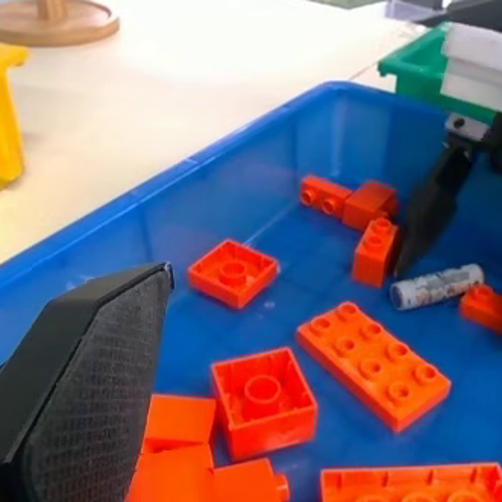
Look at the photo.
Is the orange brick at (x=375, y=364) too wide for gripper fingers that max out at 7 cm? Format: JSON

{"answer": false}

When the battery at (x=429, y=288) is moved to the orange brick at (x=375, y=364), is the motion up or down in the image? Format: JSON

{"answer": "down"}

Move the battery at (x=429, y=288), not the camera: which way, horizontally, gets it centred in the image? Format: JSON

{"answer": "left"}

